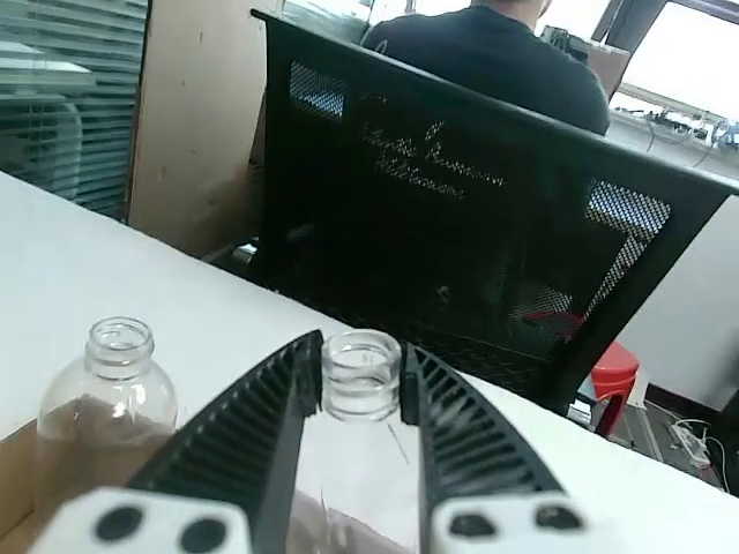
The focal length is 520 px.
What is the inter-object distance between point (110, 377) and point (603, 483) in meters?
0.329

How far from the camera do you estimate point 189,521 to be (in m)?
0.074

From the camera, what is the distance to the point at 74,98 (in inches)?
30.39

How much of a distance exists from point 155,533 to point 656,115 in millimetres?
1831

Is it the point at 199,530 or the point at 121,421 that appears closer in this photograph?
the point at 199,530

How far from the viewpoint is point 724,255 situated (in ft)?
5.018

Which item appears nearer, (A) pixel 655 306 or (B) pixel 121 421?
(B) pixel 121 421

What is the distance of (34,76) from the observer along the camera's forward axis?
2.335 ft

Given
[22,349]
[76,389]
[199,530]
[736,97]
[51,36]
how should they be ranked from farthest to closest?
1. [736,97]
2. [51,36]
3. [22,349]
4. [76,389]
5. [199,530]

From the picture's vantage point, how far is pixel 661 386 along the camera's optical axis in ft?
5.582

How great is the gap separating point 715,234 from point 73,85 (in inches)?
64.49

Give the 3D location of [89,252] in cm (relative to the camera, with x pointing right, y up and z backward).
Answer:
(-23.6, 1.5, -45.5)

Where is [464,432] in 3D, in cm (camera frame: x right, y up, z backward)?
(1.9, -3.0, -9.7)

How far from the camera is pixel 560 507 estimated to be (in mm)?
78

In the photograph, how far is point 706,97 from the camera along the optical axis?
1527 mm

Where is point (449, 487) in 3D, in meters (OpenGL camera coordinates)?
(0.014, -0.035, -0.084)

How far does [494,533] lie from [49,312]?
379 millimetres

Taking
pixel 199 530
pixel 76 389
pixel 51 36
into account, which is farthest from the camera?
pixel 51 36

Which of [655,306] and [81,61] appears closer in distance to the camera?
[81,61]

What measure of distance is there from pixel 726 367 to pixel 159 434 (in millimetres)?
1888

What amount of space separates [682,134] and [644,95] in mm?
162

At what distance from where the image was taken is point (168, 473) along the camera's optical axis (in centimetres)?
8.6

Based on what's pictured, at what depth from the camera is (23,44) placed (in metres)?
0.684
